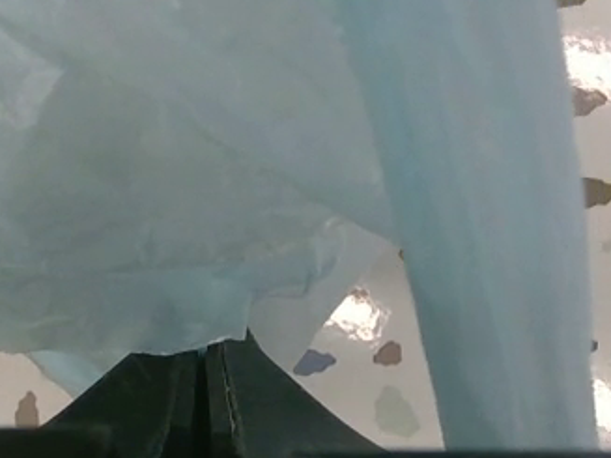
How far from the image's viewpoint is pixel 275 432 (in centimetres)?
7.8

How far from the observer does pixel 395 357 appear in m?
0.28

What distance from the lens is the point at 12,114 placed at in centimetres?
10.7

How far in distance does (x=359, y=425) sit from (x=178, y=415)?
0.21 m

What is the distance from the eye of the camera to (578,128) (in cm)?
25.5

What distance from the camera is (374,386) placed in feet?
0.91

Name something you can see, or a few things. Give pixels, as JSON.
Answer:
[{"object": "blue film", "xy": [159, 77]}]

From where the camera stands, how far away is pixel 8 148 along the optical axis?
108mm

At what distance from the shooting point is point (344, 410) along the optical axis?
0.28 m

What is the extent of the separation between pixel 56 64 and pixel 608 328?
0.22 m

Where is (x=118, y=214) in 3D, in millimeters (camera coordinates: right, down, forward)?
(-30, -2, 116)

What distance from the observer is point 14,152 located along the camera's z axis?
10.8 centimetres

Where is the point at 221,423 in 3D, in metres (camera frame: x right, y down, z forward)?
(-0.009, 0.021, 0.081)
